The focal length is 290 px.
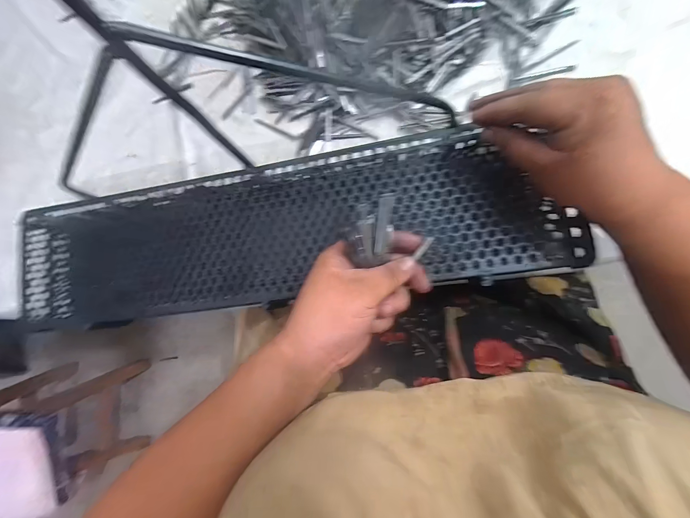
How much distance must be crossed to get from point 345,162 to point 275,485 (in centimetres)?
26.6

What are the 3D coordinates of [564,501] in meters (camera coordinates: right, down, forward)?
(0.114, 0.126, 0.151)

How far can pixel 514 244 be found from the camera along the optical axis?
0.261 m

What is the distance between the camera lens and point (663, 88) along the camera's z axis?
1.055ft

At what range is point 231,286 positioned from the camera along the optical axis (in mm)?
306

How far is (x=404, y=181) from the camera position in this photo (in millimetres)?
283

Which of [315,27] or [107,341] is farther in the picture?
[107,341]

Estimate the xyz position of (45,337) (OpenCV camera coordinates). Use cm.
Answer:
(-91.5, 23.9, 88.8)

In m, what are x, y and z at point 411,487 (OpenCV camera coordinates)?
(0.038, 0.128, 0.163)

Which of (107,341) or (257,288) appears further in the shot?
(107,341)

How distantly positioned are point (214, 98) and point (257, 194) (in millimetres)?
205

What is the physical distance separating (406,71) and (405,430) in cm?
38.0

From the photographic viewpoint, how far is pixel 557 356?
0.836 ft

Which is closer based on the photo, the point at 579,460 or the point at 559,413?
the point at 579,460

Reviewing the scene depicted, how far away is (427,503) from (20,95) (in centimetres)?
77.5

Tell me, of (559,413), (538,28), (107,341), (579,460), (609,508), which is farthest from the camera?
(107,341)

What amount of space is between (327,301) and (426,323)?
5.44 inches

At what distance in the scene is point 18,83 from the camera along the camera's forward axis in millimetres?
499

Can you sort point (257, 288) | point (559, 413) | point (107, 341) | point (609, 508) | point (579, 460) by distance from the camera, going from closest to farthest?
1. point (609, 508)
2. point (579, 460)
3. point (559, 413)
4. point (257, 288)
5. point (107, 341)

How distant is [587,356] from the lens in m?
0.261

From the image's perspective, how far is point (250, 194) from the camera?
0.309 m

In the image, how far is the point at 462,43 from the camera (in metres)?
0.344

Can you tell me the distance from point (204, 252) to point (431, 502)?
0.948ft
